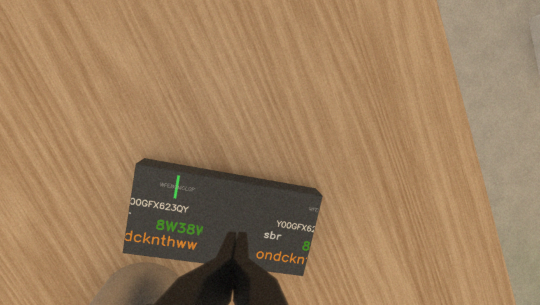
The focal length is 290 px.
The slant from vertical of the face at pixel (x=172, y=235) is 90°.
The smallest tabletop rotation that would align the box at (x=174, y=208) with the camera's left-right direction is 12°.
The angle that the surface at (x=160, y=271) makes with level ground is 89°.
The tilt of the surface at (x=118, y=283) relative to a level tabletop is 89°.
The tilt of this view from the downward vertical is 12°.
